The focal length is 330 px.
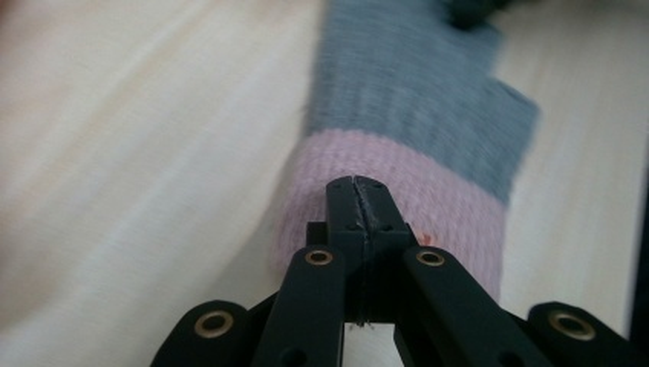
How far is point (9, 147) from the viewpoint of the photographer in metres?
0.114

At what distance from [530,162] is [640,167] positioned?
6.6 centimetres

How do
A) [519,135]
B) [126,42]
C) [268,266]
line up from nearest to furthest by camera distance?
1. [268,266]
2. [126,42]
3. [519,135]

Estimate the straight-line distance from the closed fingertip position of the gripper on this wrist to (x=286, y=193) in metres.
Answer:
0.026

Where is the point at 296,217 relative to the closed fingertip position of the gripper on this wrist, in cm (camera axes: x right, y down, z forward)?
(-1.9, 0.4, 0.2)

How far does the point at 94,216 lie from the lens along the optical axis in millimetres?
111

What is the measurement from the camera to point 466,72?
0.162 m

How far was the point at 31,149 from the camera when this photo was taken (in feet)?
0.377

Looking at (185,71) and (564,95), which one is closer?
(185,71)

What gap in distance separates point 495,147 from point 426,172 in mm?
49

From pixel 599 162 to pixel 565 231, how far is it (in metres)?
0.048

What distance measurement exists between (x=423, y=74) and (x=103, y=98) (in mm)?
135

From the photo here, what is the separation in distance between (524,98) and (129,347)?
0.652 feet

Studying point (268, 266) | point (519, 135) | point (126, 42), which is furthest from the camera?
point (519, 135)

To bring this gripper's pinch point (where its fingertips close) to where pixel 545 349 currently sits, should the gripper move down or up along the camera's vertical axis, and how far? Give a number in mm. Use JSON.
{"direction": "down", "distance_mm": 19}

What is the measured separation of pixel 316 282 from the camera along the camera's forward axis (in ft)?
0.208

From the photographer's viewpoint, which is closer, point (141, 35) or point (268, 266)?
point (268, 266)

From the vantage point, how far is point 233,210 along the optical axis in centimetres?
12.1

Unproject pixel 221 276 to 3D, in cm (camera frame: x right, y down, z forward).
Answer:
(-3.5, 3.1, 11.2)

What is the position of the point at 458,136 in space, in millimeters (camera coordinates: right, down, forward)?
(60, -21, 149)

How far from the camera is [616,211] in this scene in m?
0.155

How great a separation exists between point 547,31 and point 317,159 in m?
0.170

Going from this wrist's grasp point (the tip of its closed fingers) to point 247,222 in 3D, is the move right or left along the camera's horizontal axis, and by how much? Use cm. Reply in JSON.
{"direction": "left", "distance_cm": 3.8}

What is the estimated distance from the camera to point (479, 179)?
14.5 cm

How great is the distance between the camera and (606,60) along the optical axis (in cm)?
19.3

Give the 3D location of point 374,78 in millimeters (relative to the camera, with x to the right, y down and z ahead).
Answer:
(22, -47, 149)
